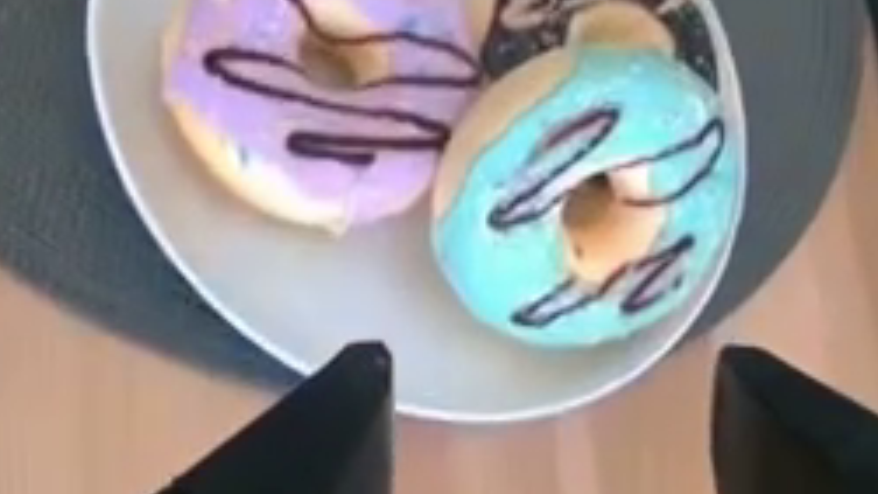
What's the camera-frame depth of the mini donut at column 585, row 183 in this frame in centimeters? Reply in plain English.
The camera depth at the mini donut at column 585, row 183 is 29.0 centimeters.
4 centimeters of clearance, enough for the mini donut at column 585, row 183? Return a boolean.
false
